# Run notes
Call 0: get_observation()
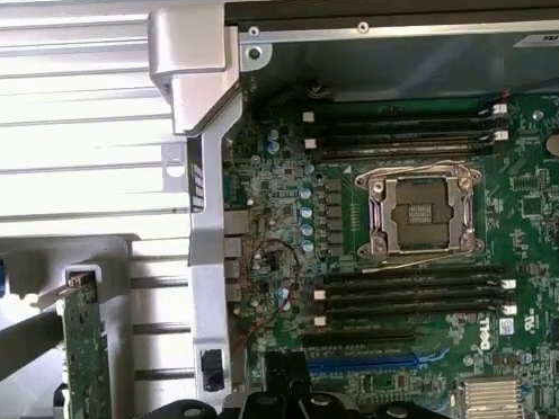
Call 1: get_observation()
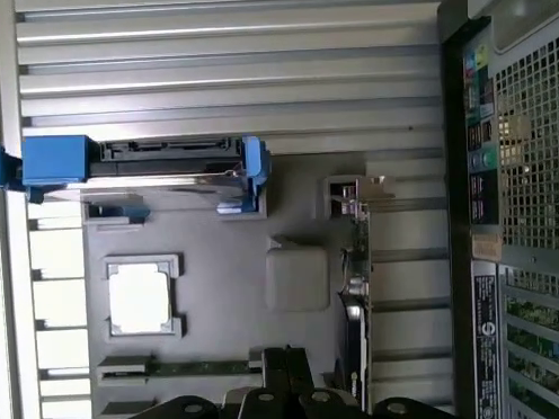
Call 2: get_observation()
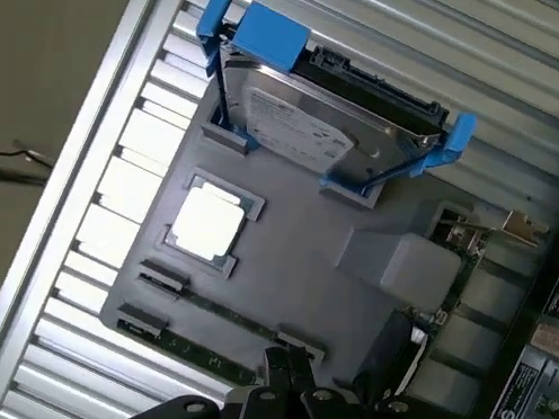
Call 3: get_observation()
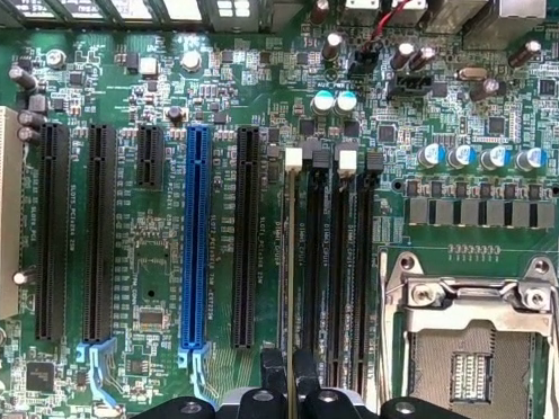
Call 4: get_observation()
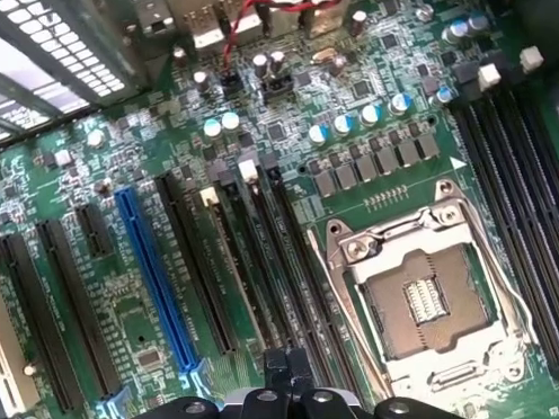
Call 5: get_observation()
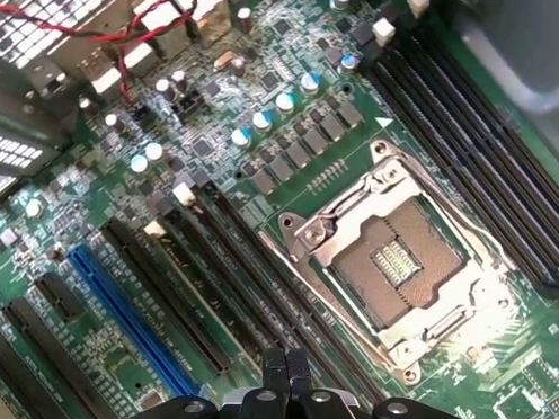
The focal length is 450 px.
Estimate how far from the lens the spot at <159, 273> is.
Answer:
20.7 cm.
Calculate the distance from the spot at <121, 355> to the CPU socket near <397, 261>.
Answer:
14.0 cm.
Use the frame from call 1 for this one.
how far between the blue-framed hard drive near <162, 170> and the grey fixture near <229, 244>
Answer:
15.4 cm.
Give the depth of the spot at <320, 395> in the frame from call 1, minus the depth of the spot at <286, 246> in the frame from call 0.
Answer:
-23.8 cm.
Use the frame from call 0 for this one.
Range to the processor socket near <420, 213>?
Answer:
36.0 cm.
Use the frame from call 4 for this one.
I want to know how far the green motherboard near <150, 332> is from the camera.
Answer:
20.9 cm.
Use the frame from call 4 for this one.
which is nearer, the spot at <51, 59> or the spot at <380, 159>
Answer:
The spot at <51, 59>.
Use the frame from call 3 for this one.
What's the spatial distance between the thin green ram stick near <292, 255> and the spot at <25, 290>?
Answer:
11.5 cm.
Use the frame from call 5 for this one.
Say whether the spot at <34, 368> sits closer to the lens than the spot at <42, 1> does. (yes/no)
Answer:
No.
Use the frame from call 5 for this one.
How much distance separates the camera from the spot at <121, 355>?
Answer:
20.7 cm.
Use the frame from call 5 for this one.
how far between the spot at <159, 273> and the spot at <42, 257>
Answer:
6.0 cm.
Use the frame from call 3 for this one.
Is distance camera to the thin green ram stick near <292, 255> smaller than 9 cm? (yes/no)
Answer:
No.
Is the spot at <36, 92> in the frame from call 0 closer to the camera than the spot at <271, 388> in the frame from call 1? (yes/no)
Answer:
No.
